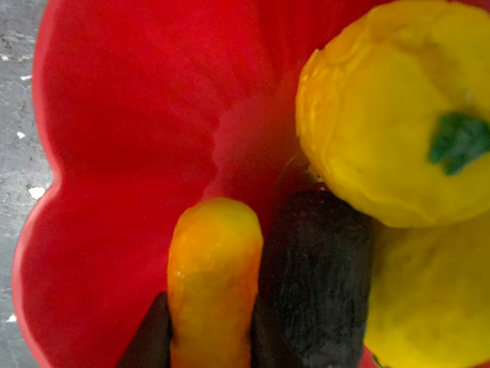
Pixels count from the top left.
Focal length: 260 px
Across the image, toward the long yellow fruit @ (217, 239), which way does the smooth yellow oval fake fruit @ (425, 58) need to go? Left or right? Format: JSON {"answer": "left"}
In the wrist camera image, does the glossy red flower-shaped bowl @ (189, 17) need to be moved right or left to be at the smooth yellow oval fake fruit @ (425, 58)? Format: JSON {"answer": "right"}
To steer the gripper away from the long yellow fruit @ (217, 239), which vertical direction in the image is correct? Format: JSON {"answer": "down"}
In the frame, which way do you look from the long yellow fruit @ (217, 239) to find the smooth yellow oval fake fruit @ (425, 58): down or up? Format: JSON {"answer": "up"}
To get to the glossy red flower-shaped bowl @ (189, 17), does the long yellow fruit @ (217, 239) need to travel up or down in the frame? Format: JSON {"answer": "up"}
